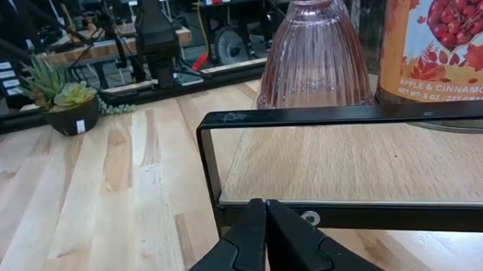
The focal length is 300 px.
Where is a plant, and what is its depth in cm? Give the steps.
Pixel: (47, 79)
Edges: (30, 97), (49, 65)
Apparent size = √((49 − 30)² + (97 − 65)²) = 37 px
Physical size ≈ 6.9 cm
Depth = focal length × physical size ÷ apparent size = 300 × 6.9 ÷ 37 = 55.9 cm
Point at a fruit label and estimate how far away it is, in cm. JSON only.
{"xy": [459, 53], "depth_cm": 12.3}
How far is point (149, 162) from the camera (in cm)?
44.8
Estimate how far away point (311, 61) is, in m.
0.16
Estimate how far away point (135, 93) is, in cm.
67.8
